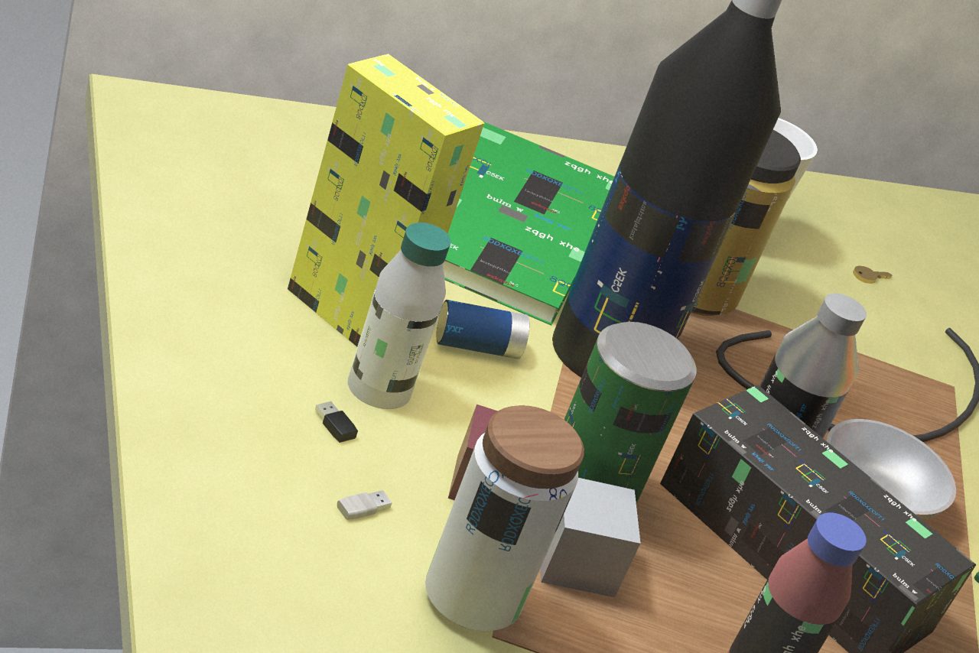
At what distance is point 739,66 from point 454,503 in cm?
34.7

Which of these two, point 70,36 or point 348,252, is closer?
point 348,252

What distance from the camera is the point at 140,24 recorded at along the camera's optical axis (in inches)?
56.92

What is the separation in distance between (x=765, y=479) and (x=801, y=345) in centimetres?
10.8

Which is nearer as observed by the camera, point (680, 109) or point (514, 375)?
point (680, 109)

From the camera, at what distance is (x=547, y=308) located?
4.082 feet

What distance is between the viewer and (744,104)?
107.2 cm

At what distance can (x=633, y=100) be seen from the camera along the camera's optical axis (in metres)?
1.61

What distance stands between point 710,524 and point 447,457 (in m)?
0.18

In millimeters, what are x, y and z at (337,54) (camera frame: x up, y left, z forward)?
(249, 139, 1508)

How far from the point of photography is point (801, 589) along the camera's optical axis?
937mm

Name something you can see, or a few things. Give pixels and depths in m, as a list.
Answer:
- bottle [401, 320]: 1.069 m
- bowl [897, 464]: 1.212 m

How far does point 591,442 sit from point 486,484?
0.15 m

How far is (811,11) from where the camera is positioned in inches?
62.74

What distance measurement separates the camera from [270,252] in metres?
1.22

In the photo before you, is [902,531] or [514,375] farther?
[514,375]

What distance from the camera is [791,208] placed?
1509 mm

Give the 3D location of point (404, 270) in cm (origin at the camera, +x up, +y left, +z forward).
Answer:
(3.6, 5.5, 105.8)
